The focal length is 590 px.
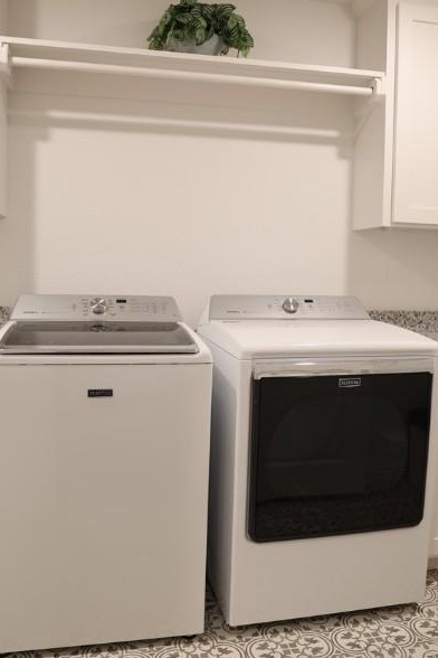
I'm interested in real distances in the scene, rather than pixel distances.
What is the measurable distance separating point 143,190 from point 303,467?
125 centimetres

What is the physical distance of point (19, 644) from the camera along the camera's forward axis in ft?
5.82

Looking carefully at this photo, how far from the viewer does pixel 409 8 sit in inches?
88.5

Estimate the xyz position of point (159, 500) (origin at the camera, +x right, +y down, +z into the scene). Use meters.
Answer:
(-0.18, 0.51, 1.80)

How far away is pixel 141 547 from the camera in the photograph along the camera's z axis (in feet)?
5.92

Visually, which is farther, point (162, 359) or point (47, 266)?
point (47, 266)

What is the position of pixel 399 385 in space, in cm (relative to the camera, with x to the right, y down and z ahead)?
(58, 18, 191)

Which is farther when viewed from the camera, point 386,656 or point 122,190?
point 122,190

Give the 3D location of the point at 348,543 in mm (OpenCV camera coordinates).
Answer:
(417, 690, 1948)

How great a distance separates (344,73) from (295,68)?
0.19 metres

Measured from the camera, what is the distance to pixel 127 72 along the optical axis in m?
2.07

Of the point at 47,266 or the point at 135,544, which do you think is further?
the point at 47,266

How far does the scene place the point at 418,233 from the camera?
8.66ft

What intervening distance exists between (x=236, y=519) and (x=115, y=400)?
0.53m

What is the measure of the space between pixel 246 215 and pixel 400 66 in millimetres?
828

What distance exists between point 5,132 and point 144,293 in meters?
0.81

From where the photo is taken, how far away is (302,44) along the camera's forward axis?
8.12 feet

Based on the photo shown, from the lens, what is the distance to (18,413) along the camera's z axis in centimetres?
168

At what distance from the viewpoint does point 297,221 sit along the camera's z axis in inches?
99.9

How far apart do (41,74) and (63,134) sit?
9.2 inches

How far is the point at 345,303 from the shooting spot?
7.85 feet
